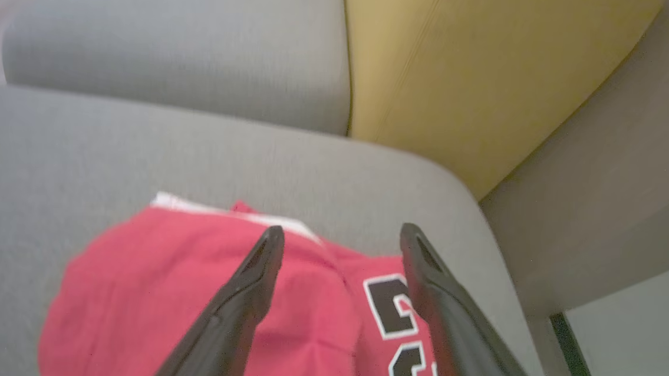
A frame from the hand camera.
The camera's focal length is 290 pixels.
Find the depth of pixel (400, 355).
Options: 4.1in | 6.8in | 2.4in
6.8in
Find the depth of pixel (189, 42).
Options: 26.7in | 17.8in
17.8in
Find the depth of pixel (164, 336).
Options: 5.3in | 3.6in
5.3in
